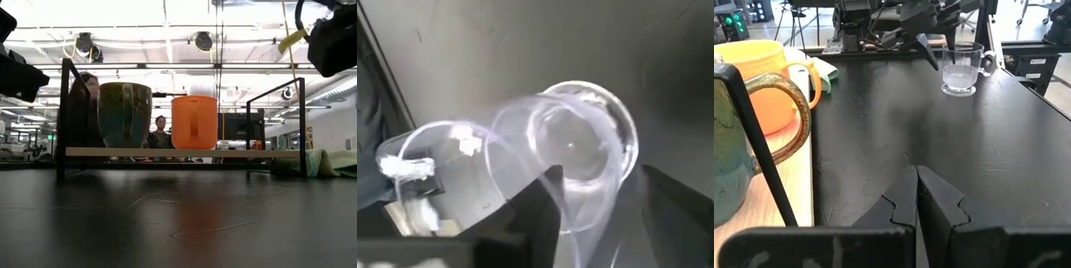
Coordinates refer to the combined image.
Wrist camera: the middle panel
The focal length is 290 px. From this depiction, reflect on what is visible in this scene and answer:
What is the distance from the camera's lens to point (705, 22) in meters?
0.11

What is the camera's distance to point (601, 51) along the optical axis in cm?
13.9

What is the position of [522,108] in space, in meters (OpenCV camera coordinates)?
(-0.008, -0.016, 0.178)

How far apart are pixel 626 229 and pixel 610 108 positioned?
7.5 cm

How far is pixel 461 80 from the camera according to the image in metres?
0.20

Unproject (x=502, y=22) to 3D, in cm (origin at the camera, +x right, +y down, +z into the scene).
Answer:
(-1.9, -6.5, 16.7)

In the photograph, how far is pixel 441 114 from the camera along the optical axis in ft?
0.74

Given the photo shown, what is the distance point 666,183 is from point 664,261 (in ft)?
0.07

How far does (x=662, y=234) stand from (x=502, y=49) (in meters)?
0.14

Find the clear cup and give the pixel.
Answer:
(570, 148)

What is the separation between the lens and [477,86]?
0.19m

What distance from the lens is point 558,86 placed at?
16.0 cm

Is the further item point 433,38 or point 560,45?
point 433,38

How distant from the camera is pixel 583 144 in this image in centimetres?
16.2

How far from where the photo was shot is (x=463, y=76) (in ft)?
0.65

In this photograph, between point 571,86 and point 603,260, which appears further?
point 603,260

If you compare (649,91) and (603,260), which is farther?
(603,260)

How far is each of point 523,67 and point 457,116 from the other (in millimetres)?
71
